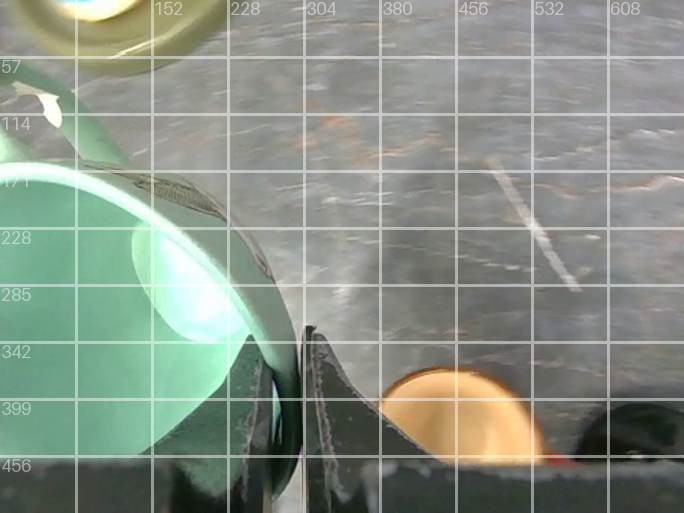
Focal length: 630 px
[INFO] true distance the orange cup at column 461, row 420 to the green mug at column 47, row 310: 144 mm
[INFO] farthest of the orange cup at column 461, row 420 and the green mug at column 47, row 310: the orange cup
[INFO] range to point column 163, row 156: 325 mm
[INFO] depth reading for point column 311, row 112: 311 mm
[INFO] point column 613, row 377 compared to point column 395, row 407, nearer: point column 395, row 407
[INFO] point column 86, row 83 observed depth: 341 mm
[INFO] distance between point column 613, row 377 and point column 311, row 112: 181 mm
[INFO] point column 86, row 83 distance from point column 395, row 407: 248 mm
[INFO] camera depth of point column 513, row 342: 277 mm
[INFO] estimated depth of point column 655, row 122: 278 mm
